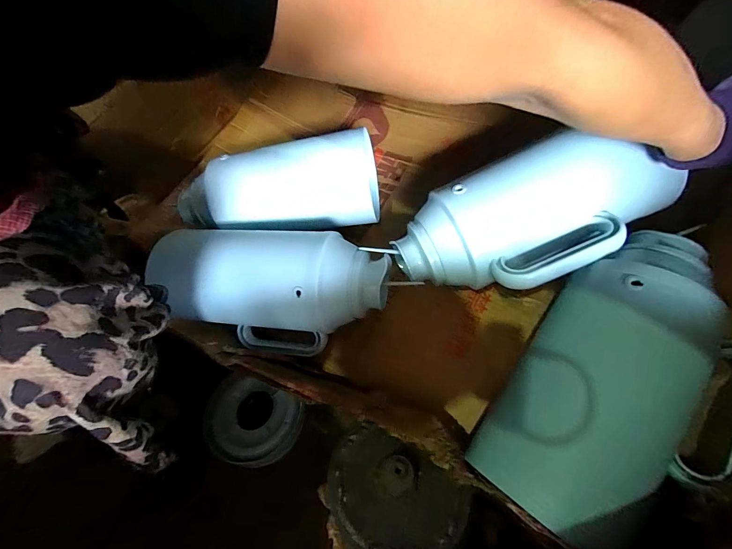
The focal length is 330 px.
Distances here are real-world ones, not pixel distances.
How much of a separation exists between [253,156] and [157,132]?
0.995 feet

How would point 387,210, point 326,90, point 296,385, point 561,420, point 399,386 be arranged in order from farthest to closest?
point 326,90 → point 387,210 → point 399,386 → point 296,385 → point 561,420

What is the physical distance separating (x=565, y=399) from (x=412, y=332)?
0.741ft

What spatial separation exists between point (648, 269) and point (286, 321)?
43.8 cm

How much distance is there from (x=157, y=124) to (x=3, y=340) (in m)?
0.65

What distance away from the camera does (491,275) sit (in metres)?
0.43

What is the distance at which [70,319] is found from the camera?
0.20 metres

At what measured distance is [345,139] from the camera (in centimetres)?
51.9

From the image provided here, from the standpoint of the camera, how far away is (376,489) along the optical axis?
1.221 ft

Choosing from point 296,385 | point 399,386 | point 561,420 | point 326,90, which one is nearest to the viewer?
point 561,420

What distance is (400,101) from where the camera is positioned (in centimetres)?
73.7

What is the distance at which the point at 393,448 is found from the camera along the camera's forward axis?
15.72 inches

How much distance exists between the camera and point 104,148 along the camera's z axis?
653 mm

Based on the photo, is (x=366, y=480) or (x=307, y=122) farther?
(x=307, y=122)

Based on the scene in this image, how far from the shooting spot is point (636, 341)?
332 millimetres

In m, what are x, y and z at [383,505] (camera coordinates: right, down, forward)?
(0.019, 0.248, 0.362)

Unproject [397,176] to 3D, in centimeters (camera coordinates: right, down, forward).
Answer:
(6.2, -19.2, 65.5)

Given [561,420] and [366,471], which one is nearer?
[561,420]

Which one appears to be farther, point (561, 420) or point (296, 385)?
point (296, 385)

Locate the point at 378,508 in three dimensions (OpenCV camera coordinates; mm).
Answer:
(13, 250, 360)

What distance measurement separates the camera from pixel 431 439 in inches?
14.95

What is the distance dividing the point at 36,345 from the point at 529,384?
1.313 ft

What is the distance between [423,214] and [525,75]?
0.26m
